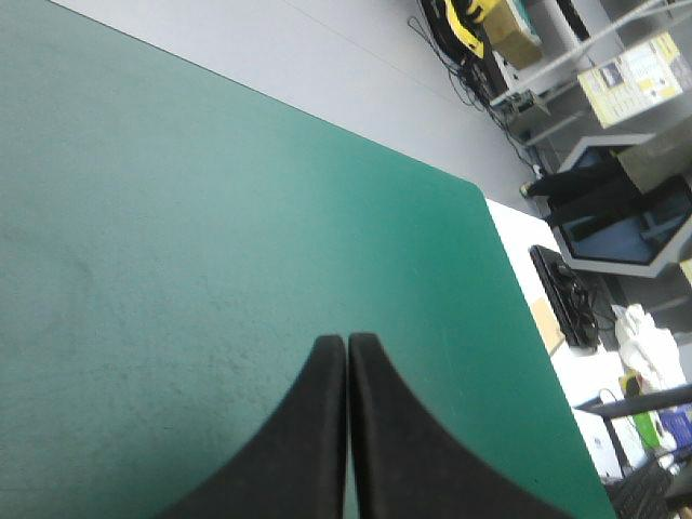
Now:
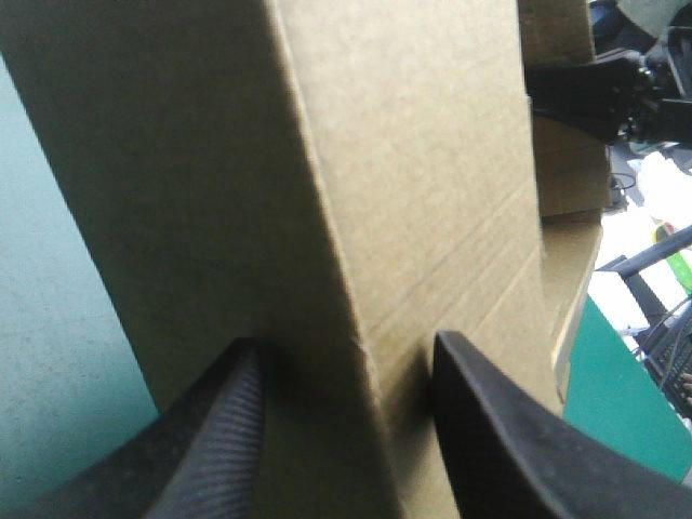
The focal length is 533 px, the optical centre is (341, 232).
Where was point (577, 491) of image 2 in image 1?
on the gripper
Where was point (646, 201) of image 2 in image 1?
[620, 350]
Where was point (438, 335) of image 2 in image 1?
on the gripper
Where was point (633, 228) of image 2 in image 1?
[608, 371]
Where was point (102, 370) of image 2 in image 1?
[190, 421]
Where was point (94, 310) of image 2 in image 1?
[191, 354]
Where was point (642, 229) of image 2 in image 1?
[615, 374]
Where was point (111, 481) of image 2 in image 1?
on the gripper
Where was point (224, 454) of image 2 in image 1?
on the gripper
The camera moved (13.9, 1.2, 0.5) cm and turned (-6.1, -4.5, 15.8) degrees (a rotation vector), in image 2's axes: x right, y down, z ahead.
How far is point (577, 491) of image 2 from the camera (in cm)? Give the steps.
Same point in image 1: it moves with the camera, so can't triangulate
Estimated depth ≈ 6.2 cm
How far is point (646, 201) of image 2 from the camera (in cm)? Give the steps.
Same point in image 1: (620, 350)
Lens distortion: small
With the camera's turn undone = (620, 350) rotated by (6.1, 4.5, -15.8) degrees = (687, 208)
Shift in x = 687 − 646 = 41 px
Pixels from centre = 687 − 341 = 346 px
Depth = (focal length × move right − pixels from centre × move ahead) / shift = (533 × 13.9 − 346 × 0.5) / 41 = (7408.7 − 173) / 41 = 7235.7 / 41 = 176.5 cm
